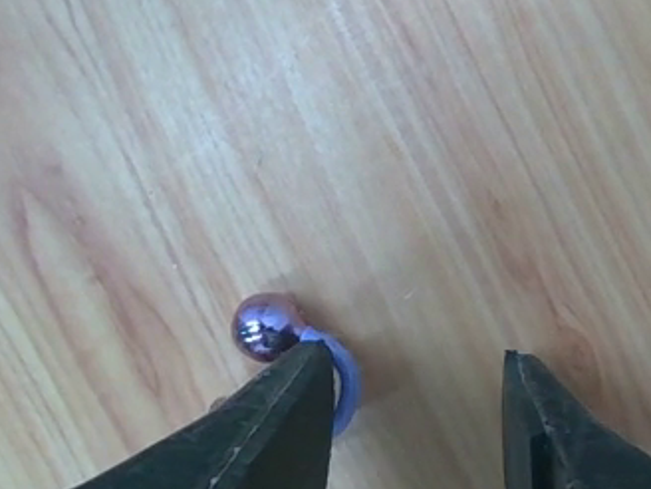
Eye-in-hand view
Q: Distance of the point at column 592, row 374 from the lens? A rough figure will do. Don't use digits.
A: fifteen centimetres
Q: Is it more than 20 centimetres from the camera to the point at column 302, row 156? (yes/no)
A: no
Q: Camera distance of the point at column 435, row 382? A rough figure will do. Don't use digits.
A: fifteen centimetres
